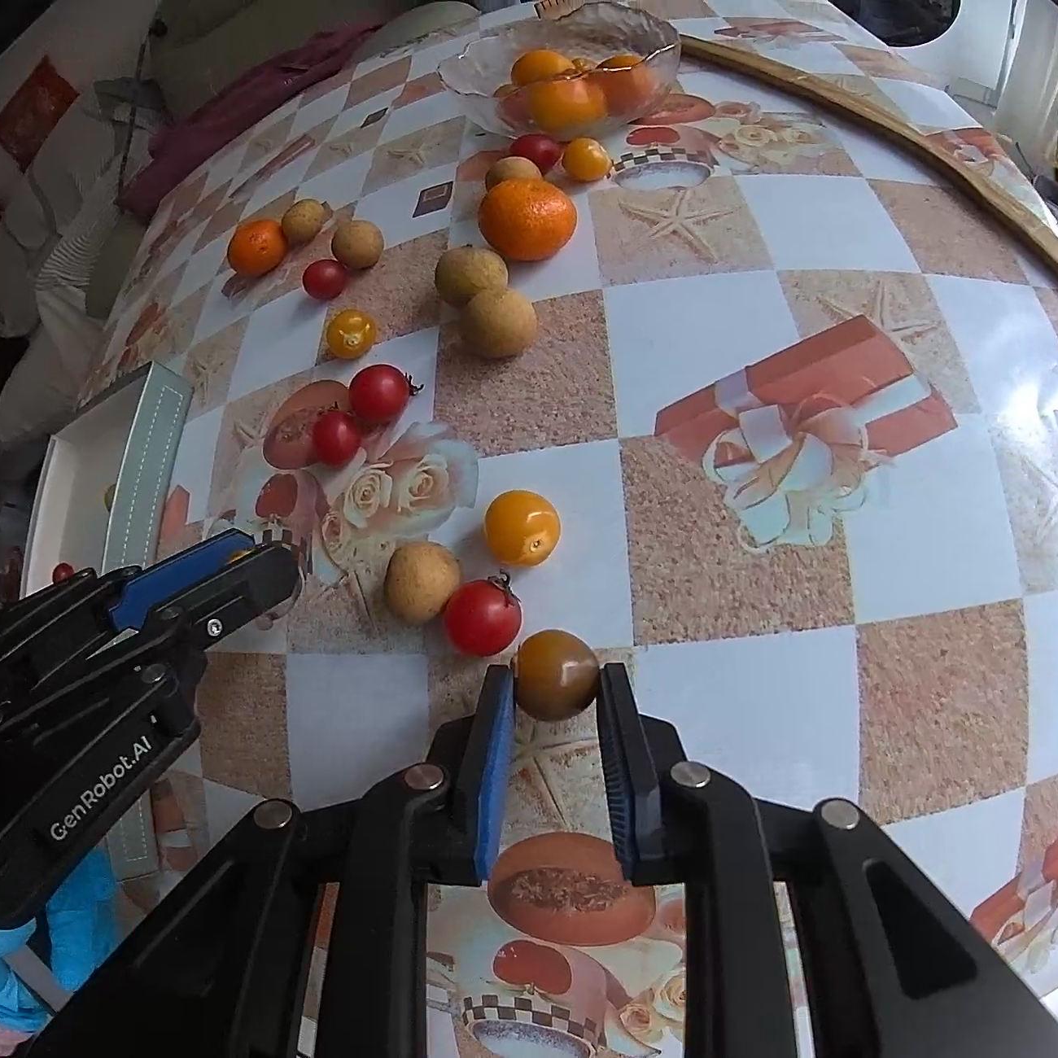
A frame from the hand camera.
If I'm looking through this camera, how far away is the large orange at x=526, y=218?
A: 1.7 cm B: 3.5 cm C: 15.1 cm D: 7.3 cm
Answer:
C
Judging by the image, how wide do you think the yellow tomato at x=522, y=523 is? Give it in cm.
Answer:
2.2 cm
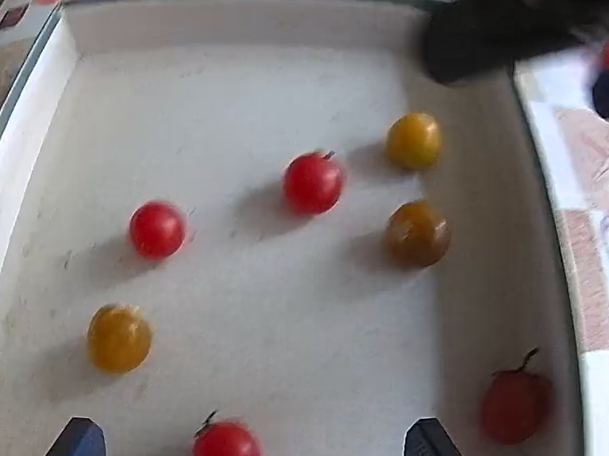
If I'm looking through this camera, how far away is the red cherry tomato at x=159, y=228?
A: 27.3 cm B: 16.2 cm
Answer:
B
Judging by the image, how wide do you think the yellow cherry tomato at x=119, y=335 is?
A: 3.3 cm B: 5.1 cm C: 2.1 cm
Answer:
C
